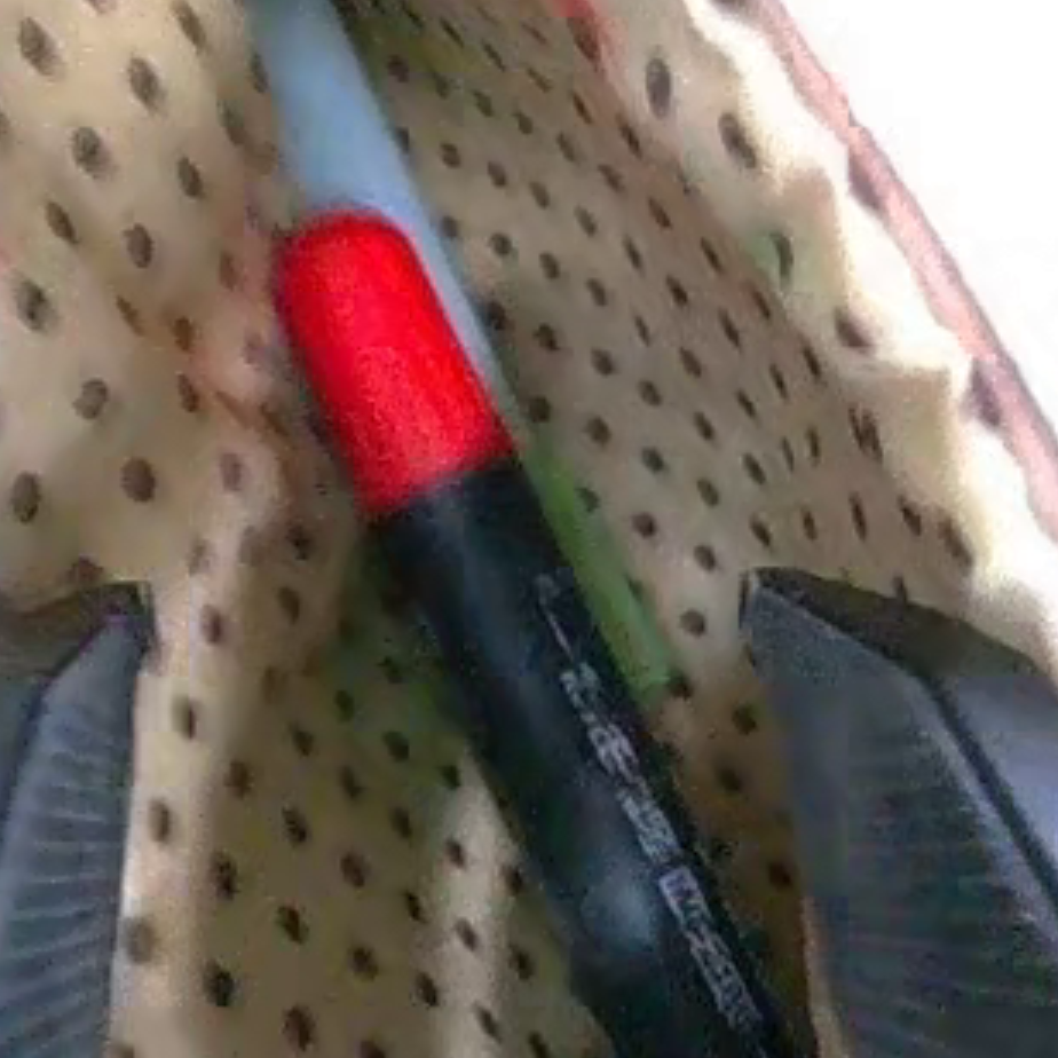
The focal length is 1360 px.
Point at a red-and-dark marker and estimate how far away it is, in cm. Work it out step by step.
Pixel: (462, 530)
Edge pixels: (505, 803), (650, 740)
Size in pixels = sqrt((650 - 505)**2 + (803 - 740)**2) = 158 px
Real size ~ 1.6 cm
Distance = focal length * real size / size in pixels = 1360 * 1.6 / 158 = 13.8 cm
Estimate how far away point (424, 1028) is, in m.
0.126
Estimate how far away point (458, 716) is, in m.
0.145
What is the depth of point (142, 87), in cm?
11.5
